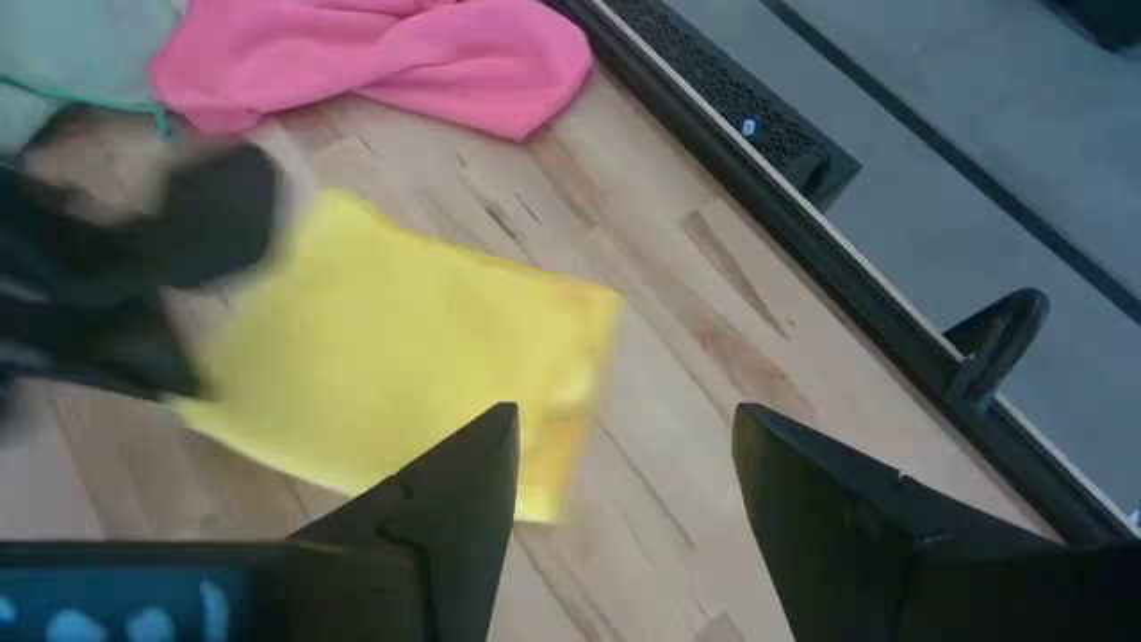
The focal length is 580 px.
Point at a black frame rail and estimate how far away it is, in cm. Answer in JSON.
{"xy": [1063, 500], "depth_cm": 31.5}
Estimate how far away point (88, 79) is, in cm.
35.6
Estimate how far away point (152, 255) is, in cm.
20.7
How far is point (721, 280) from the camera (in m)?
0.369
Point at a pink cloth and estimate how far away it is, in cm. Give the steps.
Pixel: (476, 63)
Endpoints: (150, 70), (587, 70)
Span in pixels = 587 − 150 = 437 px
Actual span ≈ 28.6 cm
Distance from the camera = focal length × actual span ÷ span in pixels = 580 × 28.6 ÷ 437 = 38.0 cm
